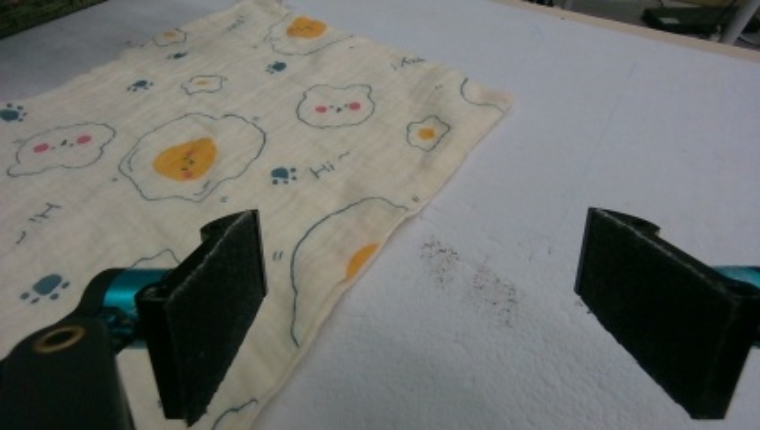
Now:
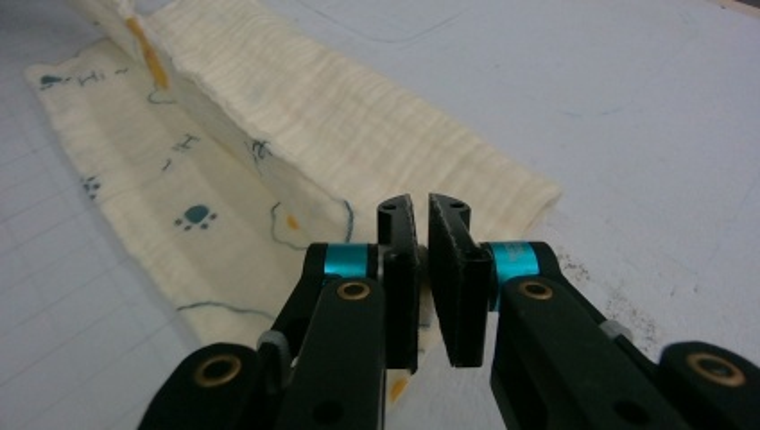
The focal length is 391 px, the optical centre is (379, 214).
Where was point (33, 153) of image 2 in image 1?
out of view
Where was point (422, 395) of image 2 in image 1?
[309, 390]
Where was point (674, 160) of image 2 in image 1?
[528, 147]
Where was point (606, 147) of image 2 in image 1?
[471, 145]
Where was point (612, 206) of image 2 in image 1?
[477, 194]
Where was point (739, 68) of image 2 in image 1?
[576, 66]
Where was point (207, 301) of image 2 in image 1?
hidden
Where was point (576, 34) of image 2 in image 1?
[443, 54]
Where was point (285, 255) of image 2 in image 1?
hidden
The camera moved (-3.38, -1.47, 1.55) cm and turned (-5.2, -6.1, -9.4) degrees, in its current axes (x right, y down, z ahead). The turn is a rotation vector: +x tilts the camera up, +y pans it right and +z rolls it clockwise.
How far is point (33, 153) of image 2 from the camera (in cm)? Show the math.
Same point in image 1: out of view, so can't triangulate
Depth by eye ~ 20.2 cm
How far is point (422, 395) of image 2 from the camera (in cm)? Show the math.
Same point in image 1: (309, 390)
Lens distortion: small
Without the rotation = (309, 390) rotated by (5.2, 6.1, 9.4) degrees = (329, 337)
Disparity in x = 329 - 422 = -93 px
Pixels from centre = 329 - 379 = -50 px
Depth = (focal length * move right - pixels from centre * move ahead) / disparity = (391 * (-3.38) - (-50) * 1.55) / (-93) = (-1321.58 - (-77.5)) / (-93) = -1244.08 / (-93) = 13.4 cm
